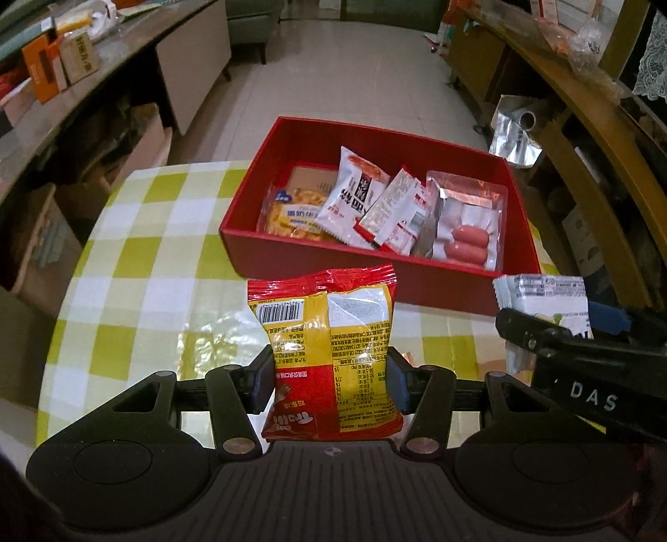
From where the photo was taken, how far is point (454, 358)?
26.6 centimetres

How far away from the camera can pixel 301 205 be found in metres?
0.301

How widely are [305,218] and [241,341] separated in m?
0.128

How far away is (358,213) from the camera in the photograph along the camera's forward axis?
11.81 inches

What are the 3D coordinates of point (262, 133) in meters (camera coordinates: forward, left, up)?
(0.835, 0.209, 0.440)

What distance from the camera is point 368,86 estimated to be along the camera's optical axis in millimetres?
1021

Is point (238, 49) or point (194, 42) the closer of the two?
point (194, 42)

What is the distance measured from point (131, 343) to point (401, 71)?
141.7 cm

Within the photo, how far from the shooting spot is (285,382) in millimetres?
131

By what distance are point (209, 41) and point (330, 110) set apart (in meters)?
0.471

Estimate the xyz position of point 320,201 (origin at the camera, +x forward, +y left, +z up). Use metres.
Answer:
(0.313, 0.012, 0.083)

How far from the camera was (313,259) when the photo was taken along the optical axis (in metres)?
0.250

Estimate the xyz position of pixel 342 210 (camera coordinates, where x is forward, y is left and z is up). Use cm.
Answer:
(28.7, -0.9, 6.7)

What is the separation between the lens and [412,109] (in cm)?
95.5

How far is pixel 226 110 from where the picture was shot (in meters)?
0.898

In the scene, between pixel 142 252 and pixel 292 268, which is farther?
pixel 142 252

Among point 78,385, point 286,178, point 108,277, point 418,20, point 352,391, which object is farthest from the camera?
point 418,20

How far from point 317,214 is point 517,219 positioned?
0.208 metres

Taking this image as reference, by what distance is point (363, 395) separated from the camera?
0.132m

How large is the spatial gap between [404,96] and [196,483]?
1243mm

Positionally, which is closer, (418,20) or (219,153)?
(219,153)

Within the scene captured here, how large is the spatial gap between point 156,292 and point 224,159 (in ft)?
2.013

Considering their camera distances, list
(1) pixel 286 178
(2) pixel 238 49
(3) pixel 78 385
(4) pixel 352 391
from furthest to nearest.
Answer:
(2) pixel 238 49 → (1) pixel 286 178 → (3) pixel 78 385 → (4) pixel 352 391
